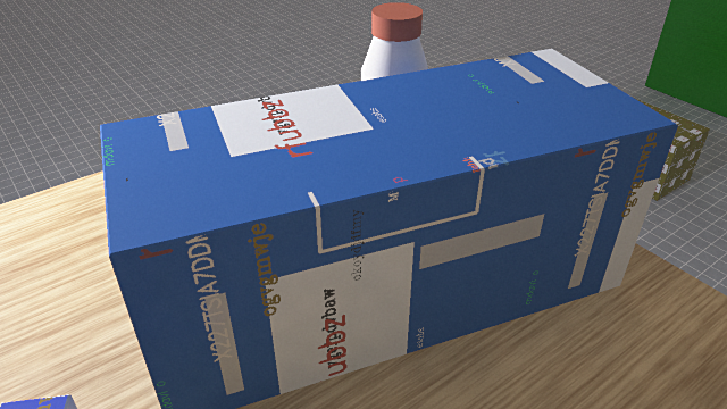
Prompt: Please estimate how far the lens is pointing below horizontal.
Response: 37 deg

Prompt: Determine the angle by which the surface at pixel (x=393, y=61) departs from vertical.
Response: 19 deg

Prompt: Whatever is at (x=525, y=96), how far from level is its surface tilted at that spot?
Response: 0 deg

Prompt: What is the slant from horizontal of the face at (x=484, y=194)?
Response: 90 deg

